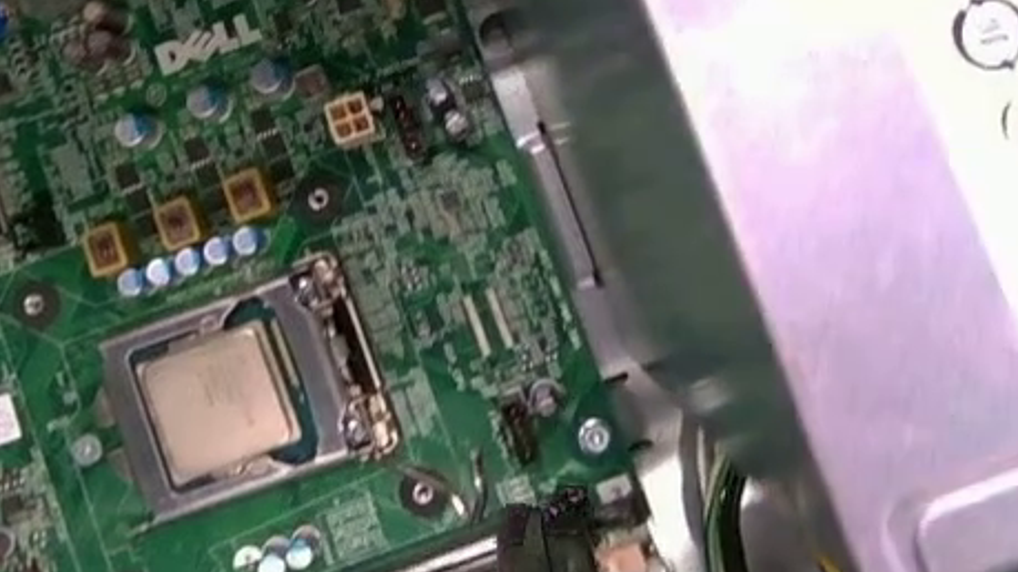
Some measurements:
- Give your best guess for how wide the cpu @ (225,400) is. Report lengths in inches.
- 1.3 inches.
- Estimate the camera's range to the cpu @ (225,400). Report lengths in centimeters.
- 20.7 centimeters.
